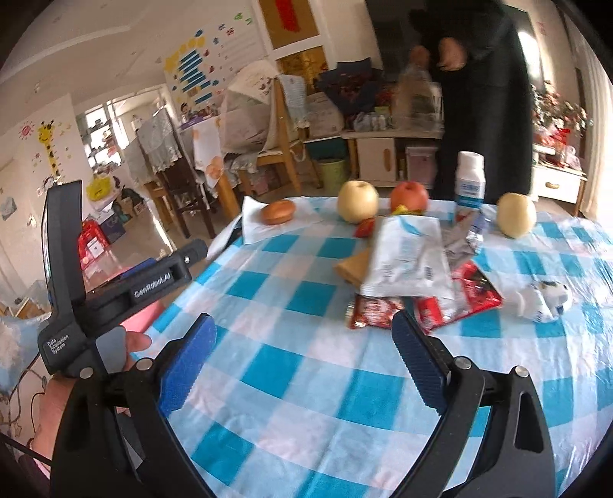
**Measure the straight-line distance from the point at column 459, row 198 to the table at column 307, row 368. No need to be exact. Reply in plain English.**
Close to 330mm.

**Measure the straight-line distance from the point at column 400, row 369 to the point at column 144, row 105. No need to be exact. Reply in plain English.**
Close to 5327mm.

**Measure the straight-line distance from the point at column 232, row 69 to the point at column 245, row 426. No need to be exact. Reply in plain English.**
Close to 2341mm.

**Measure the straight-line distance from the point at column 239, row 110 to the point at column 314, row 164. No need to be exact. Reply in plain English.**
Close to 669mm.

